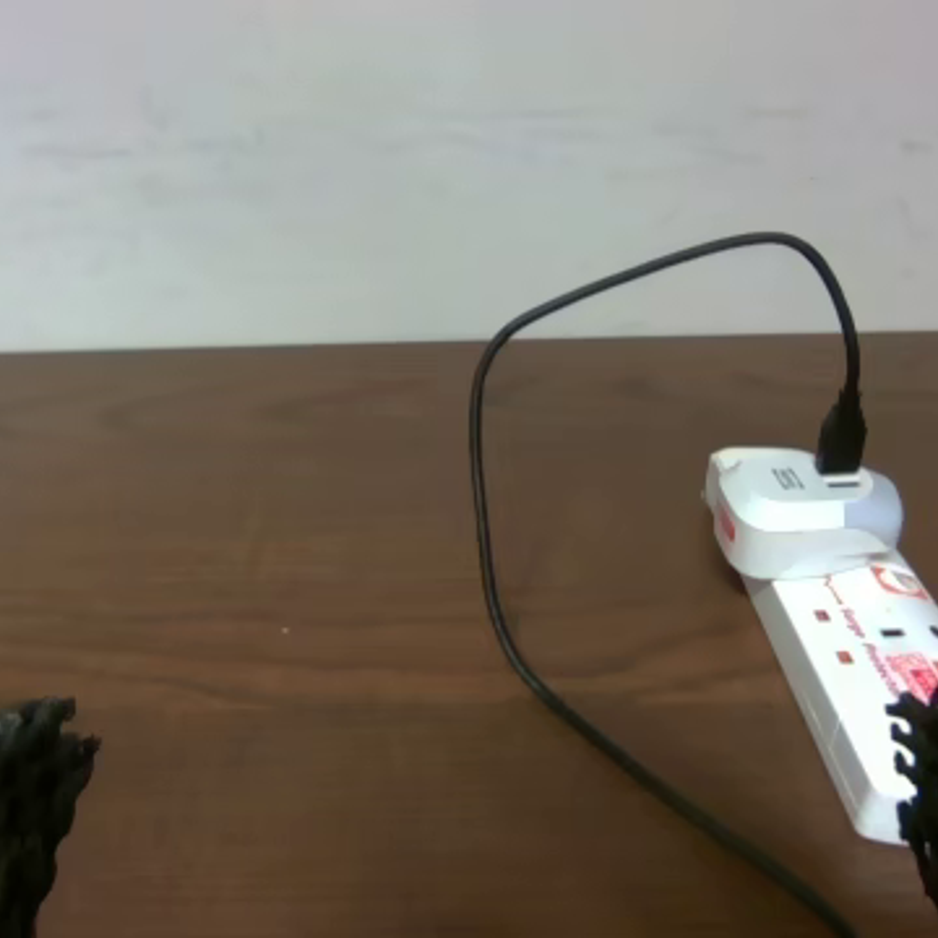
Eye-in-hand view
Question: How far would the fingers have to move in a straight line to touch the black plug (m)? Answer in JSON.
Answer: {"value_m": 0.289}

